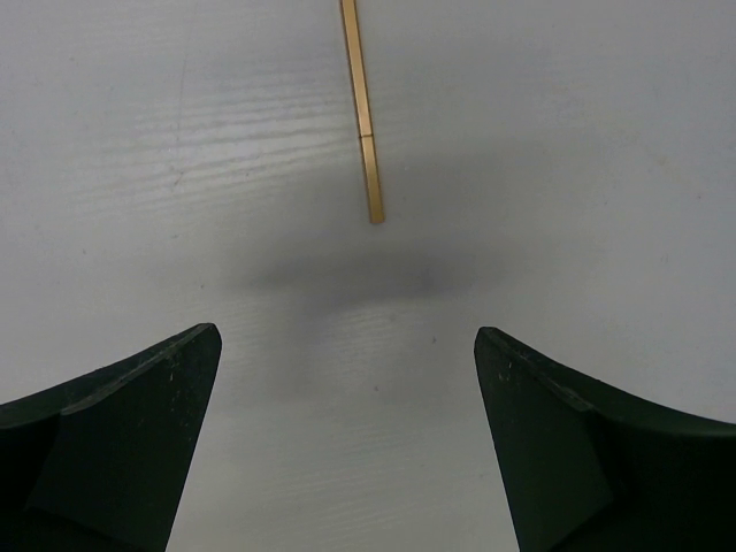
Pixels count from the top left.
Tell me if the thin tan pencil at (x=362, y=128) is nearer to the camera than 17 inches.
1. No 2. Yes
2
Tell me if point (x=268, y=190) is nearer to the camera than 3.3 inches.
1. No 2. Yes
1
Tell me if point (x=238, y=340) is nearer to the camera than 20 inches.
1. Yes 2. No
1
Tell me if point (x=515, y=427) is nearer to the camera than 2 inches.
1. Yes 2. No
2
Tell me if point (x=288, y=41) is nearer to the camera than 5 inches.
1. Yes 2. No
2
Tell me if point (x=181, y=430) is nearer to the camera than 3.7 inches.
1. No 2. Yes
1
